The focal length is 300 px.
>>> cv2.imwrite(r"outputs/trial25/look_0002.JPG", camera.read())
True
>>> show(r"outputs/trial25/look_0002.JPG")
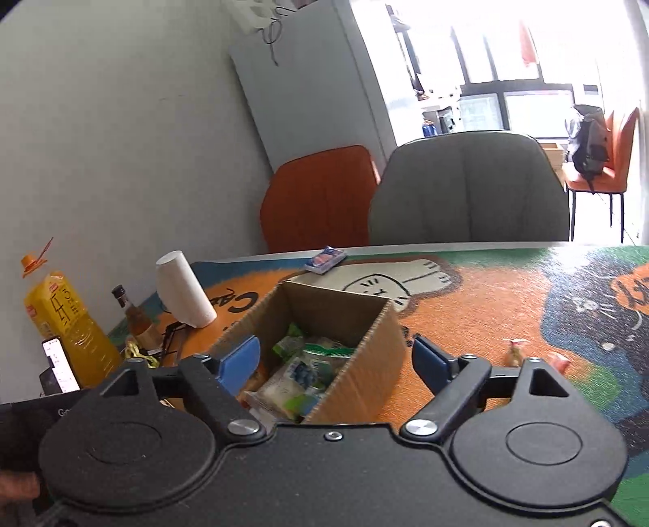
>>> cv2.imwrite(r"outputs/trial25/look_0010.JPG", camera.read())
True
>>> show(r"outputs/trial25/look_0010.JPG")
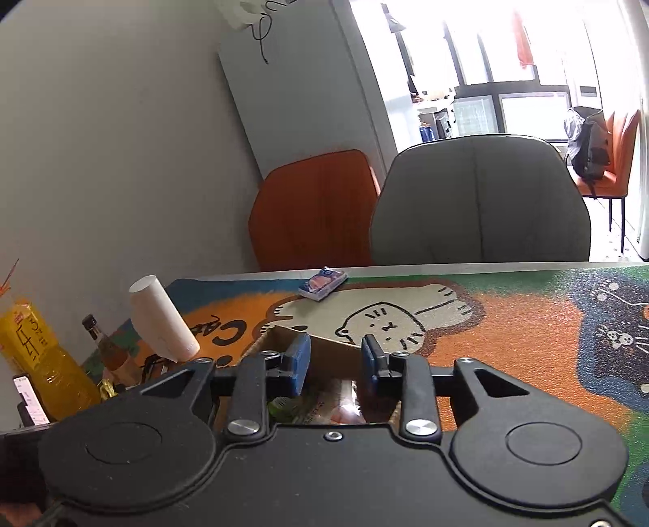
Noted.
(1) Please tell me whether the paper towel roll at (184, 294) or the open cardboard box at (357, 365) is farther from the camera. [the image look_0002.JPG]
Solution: the paper towel roll
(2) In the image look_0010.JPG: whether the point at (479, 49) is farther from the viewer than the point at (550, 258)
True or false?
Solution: true
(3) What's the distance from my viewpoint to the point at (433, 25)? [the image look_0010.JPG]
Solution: 214.4cm
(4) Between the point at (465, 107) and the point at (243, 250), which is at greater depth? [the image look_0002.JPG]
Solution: the point at (465, 107)
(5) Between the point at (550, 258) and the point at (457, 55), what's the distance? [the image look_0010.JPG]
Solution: 279.4cm
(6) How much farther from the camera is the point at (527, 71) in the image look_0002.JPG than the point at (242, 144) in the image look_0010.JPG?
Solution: 98.9cm
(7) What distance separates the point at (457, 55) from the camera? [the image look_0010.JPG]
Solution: 221.9cm
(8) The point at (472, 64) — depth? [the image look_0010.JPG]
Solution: 223.4cm
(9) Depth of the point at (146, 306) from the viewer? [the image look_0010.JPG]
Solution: 39.3cm
